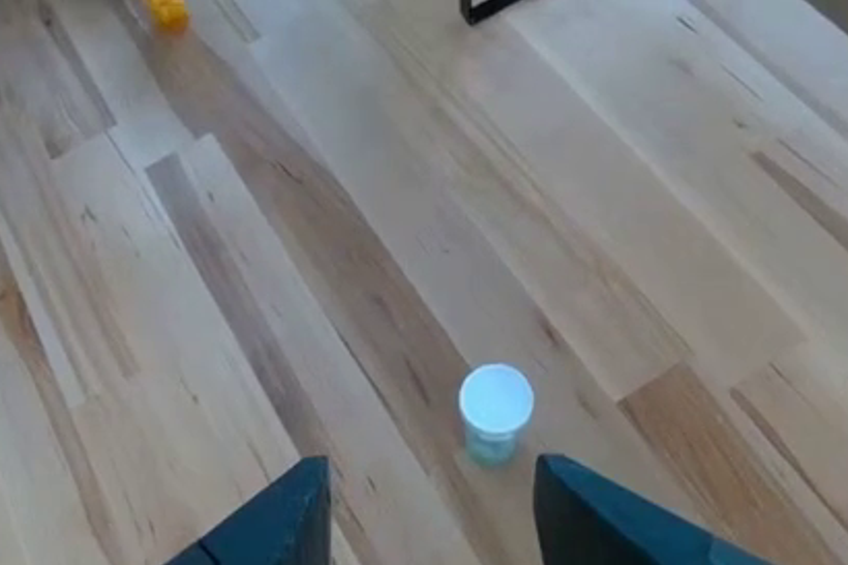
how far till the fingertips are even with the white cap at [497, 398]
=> About 12.8 cm, forward only.
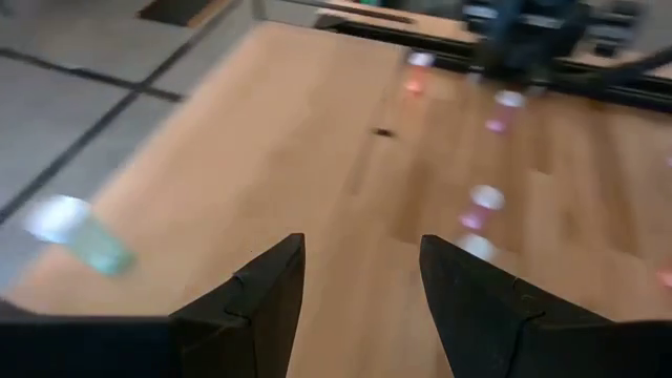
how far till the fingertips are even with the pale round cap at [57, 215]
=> About 8.2 cm, forward only.
